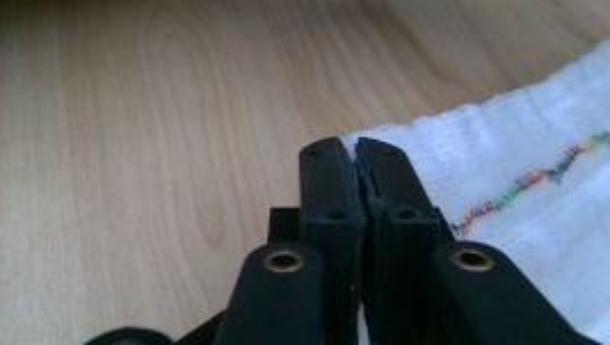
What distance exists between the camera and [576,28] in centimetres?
27.6

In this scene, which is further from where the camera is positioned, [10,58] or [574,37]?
[574,37]

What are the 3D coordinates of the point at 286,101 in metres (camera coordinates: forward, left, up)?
(0.213, 0.008, 0.031)

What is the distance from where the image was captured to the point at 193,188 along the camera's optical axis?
184mm

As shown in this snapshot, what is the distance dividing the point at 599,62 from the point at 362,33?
0.11 m

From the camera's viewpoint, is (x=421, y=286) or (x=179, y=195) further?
(x=179, y=195)

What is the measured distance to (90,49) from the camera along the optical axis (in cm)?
21.1

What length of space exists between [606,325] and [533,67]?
0.13 m

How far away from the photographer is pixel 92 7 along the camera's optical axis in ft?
0.74

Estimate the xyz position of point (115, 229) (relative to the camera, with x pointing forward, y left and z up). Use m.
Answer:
(0.170, 0.064, -0.019)

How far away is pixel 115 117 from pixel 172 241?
0.06 meters

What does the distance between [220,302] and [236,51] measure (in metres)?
0.12

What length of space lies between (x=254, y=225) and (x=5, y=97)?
11.0 cm

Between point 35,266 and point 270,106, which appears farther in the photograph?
point 270,106

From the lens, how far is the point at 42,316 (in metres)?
0.15

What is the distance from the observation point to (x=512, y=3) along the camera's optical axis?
279 mm

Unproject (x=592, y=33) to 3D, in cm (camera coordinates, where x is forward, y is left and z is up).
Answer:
(27.6, -16.4, 7.9)

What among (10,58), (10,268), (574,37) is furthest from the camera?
(574,37)

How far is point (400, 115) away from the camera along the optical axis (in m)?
0.22

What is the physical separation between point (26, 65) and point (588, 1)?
0.31 m

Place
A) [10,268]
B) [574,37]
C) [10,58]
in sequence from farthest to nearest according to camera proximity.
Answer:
[574,37], [10,58], [10,268]

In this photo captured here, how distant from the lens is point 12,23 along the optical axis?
0.696 ft

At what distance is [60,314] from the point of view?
0.15 m
